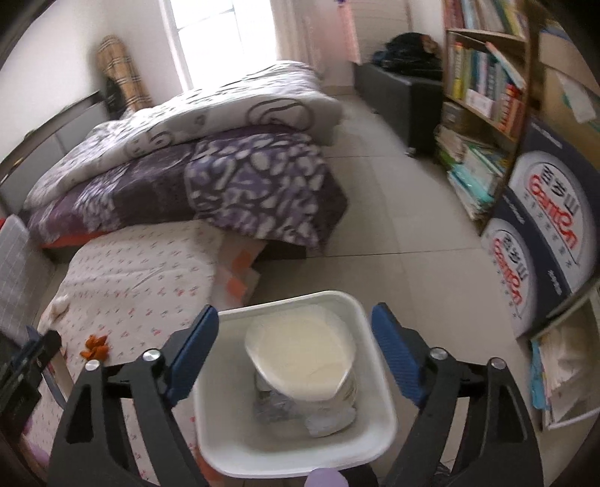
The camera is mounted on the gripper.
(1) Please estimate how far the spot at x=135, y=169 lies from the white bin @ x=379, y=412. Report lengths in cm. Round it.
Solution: 73
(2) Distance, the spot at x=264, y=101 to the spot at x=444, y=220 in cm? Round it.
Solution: 68
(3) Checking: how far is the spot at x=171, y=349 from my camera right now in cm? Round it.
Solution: 8
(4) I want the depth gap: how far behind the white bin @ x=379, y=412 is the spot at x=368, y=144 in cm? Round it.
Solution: 88
